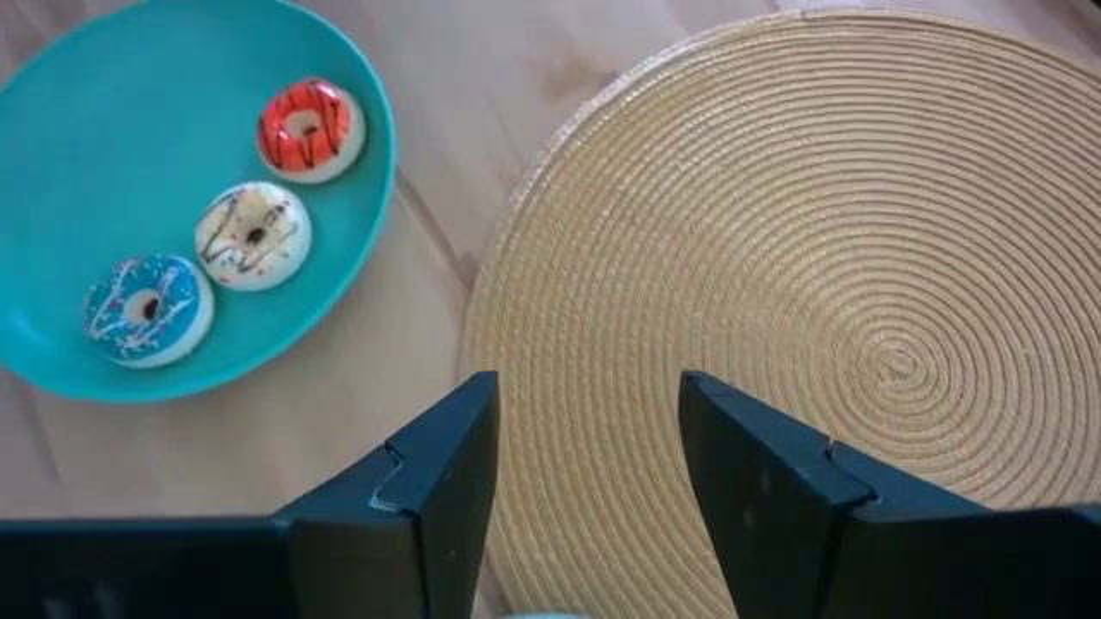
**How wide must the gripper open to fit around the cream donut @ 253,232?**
4.8 centimetres

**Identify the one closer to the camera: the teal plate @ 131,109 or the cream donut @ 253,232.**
The cream donut

